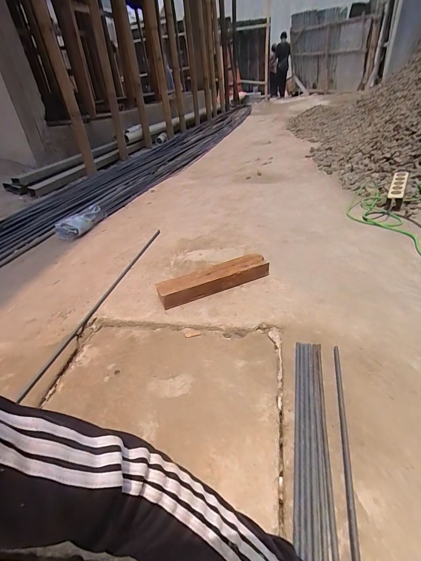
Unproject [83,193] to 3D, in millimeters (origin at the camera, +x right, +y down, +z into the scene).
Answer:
(-875, -602, 2063)

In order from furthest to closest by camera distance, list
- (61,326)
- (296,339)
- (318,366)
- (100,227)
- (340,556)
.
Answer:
1. (100,227)
2. (61,326)
3. (296,339)
4. (318,366)
5. (340,556)

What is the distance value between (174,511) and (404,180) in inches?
62.70

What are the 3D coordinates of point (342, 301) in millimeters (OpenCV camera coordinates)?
(357, 58, 806)

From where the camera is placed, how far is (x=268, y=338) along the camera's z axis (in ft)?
2.440

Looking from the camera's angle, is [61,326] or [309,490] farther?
[61,326]

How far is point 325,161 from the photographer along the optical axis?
2.069 metres

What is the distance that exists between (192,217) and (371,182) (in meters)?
0.920

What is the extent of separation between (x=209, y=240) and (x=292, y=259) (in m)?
0.355

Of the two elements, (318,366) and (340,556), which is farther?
(318,366)

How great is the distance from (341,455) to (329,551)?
0.444ft

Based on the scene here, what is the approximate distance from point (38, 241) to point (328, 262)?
1238 mm

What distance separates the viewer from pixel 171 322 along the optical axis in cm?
82.8

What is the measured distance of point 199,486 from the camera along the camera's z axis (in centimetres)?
27.9

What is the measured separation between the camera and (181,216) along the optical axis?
1.475m

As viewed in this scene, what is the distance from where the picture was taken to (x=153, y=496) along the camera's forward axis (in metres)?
0.249

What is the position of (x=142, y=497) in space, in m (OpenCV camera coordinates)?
(-0.056, 0.178, 0.244)

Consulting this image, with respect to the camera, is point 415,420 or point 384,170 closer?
point 415,420

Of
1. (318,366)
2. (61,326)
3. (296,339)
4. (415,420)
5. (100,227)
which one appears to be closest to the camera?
(415,420)

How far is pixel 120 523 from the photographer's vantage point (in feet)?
0.768

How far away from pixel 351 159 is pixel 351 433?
188.7 cm

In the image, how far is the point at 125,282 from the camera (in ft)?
3.319

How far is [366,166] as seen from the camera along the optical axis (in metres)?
1.702
